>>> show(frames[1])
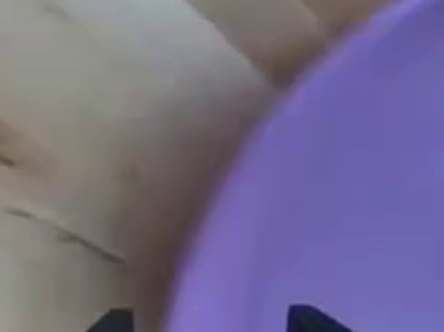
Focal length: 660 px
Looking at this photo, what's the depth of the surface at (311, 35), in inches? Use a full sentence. From where the picture was taken, the surface at (311, 35) is about 6.3 inches away.
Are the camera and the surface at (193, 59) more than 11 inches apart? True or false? false
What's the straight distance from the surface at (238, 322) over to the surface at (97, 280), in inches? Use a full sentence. In the real scene, the surface at (238, 322) and the surface at (97, 280) are separated by 1.5 inches, point to point.
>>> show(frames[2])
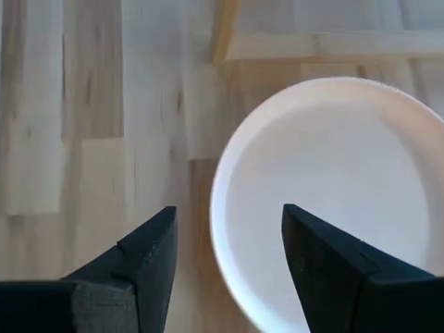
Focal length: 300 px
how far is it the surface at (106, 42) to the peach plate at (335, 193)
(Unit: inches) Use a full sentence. The straight-line distance between the surface at (106, 42) and the peach plate at (335, 193) is 8.0 inches.
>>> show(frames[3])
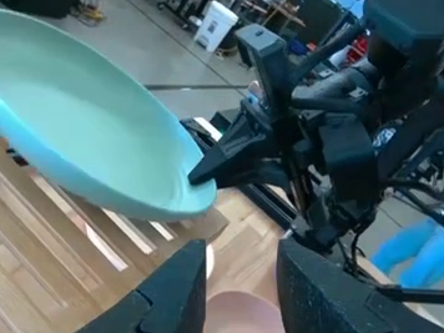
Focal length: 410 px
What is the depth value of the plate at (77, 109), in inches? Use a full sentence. The distance between the lens and the plate at (77, 109) is 11.8 inches.
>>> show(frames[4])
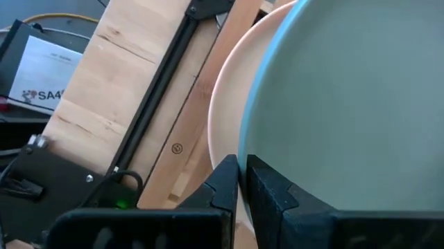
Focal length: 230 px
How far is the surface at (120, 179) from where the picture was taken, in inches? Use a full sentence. The surface at (120, 179) appears at a camera distance of 13.0 inches.
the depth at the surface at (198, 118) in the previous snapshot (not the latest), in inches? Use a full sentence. The distance from the camera to the surface at (198, 118) in the previous snapshot (not the latest) is 40.0 inches.
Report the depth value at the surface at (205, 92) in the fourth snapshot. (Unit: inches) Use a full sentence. The image puts the surface at (205, 92) in the fourth snapshot at a depth of 7.2 inches.
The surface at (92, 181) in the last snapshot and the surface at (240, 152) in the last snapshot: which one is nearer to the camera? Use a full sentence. Between the surface at (92, 181) in the last snapshot and the surface at (240, 152) in the last snapshot, the one that comes first in depth is the surface at (240, 152) in the last snapshot.
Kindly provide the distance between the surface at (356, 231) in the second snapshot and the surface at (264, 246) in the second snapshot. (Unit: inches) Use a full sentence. Measured point to point, the surface at (356, 231) in the second snapshot and the surface at (264, 246) in the second snapshot are 2.6 inches apart.
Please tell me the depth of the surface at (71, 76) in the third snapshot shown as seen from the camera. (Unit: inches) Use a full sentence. The estimated depth of the surface at (71, 76) in the third snapshot shown from the camera is 12.3 inches.
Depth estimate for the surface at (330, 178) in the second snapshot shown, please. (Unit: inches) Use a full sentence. From the lens, the surface at (330, 178) in the second snapshot shown is about 8.7 inches away.
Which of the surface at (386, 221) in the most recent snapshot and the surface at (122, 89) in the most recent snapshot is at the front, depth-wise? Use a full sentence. Checking the surface at (386, 221) in the most recent snapshot against the surface at (122, 89) in the most recent snapshot, the one with less depth is the surface at (386, 221) in the most recent snapshot.
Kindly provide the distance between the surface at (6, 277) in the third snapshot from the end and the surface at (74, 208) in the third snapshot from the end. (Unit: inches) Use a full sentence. The distance from the surface at (6, 277) in the third snapshot from the end to the surface at (74, 208) in the third snapshot from the end is 2.4 inches.
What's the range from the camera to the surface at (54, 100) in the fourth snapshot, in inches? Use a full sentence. The image puts the surface at (54, 100) in the fourth snapshot at a depth of 39.1 inches.
